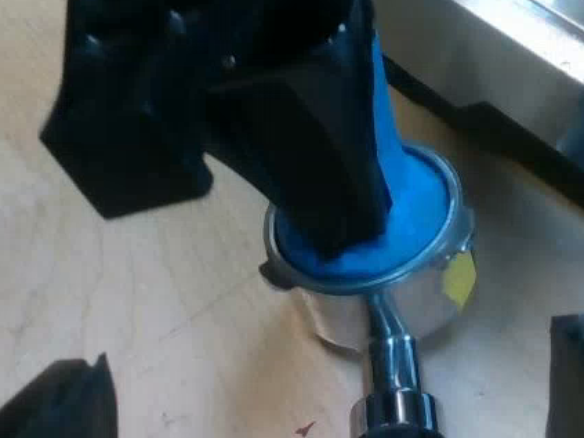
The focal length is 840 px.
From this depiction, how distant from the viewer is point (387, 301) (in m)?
0.23

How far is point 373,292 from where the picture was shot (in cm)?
22.4

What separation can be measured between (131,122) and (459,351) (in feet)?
0.53

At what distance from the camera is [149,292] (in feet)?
0.91

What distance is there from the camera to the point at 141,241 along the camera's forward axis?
292 millimetres

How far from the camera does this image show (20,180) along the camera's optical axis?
313 millimetres

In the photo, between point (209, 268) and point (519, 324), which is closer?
point (519, 324)

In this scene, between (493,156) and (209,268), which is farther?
(493,156)

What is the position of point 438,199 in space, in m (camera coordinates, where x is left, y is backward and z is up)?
(-0.041, -0.233, 0.005)

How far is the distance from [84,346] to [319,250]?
0.09m

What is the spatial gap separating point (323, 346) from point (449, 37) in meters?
0.11

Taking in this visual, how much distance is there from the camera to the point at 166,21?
138 millimetres

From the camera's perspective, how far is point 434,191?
23.4 cm

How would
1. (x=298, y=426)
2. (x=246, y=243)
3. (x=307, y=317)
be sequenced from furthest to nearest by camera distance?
(x=246, y=243) > (x=307, y=317) > (x=298, y=426)

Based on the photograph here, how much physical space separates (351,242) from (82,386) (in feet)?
0.42

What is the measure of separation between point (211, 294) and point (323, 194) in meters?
0.08

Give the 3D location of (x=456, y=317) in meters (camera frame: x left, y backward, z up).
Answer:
(-0.052, -0.265, -0.031)

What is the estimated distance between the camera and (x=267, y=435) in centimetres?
24.5

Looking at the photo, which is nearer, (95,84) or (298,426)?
(95,84)

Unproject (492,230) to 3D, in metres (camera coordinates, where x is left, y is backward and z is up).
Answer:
(-0.068, -0.286, -0.004)

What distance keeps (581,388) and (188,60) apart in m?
0.08

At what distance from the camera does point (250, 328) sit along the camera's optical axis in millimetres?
268

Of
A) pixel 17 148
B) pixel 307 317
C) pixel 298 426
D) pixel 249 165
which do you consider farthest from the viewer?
pixel 17 148
